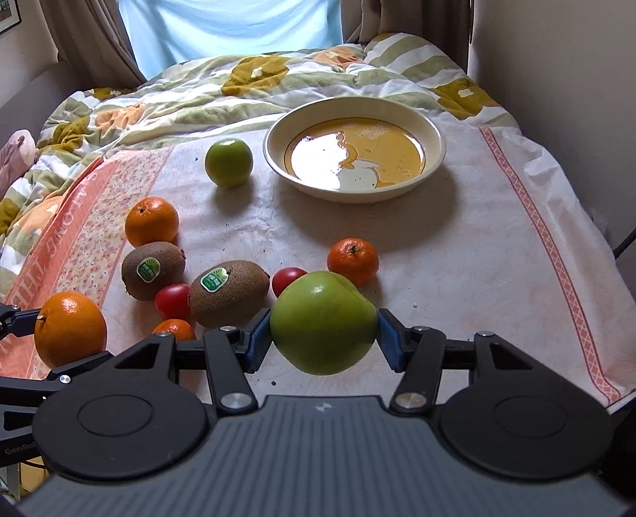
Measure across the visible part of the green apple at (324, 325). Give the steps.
Actual span ≈ 4.5 cm
Opposite edges: (286, 288), (359, 360)
Apparent span = √((359 - 286)² + (360 - 288)²) = 103 px
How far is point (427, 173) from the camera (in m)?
0.260
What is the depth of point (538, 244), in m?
0.242
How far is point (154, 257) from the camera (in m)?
0.224
